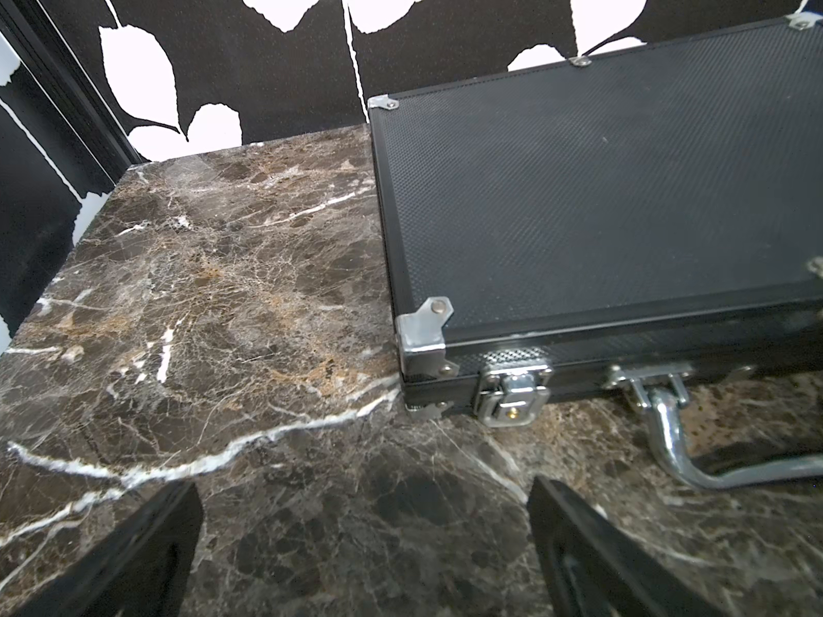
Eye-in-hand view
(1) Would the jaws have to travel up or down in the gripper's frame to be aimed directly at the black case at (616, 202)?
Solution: Up.
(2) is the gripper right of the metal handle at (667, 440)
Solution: No.
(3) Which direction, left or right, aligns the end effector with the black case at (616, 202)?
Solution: Right.
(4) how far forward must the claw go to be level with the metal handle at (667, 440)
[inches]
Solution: Approx. 1.3in.
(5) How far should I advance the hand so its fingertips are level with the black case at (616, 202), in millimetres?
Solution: Approx. 94mm.
